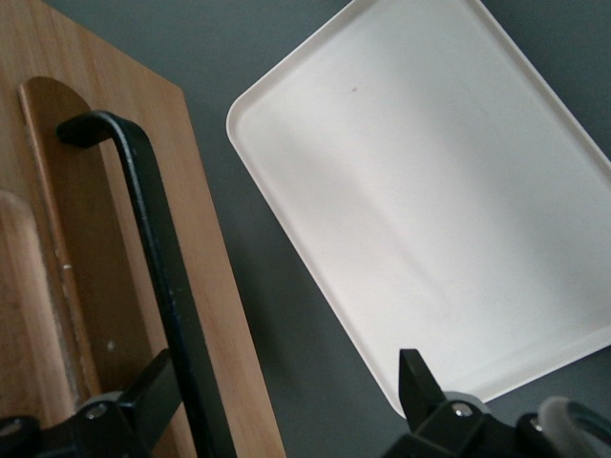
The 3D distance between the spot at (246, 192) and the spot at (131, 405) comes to 31.3 centimeters.
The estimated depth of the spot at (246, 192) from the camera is 40.4 centimeters.
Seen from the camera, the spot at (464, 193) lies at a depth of 33.8 centimeters.
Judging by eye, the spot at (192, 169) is 24.4 centimeters from the camera.
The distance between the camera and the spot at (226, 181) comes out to 41.1 centimeters.
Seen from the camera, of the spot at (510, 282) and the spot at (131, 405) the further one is the spot at (510, 282).
